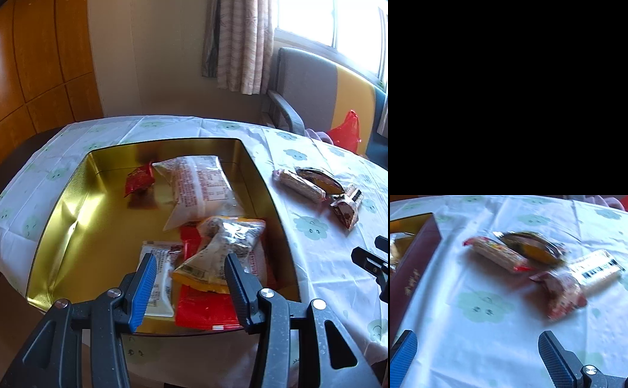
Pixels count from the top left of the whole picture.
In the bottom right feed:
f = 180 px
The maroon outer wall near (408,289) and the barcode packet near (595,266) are 252 millimeters apart.
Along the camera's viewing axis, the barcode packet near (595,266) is 228 millimeters out.
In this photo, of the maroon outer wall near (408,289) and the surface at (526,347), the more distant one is the maroon outer wall near (408,289).
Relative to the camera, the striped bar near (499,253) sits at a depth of 238 millimeters.
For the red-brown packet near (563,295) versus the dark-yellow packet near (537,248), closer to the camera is the red-brown packet.
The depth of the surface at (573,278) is 194 millimeters.
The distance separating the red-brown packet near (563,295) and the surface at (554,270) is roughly 32 millimeters.
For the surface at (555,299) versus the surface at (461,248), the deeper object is the surface at (461,248).
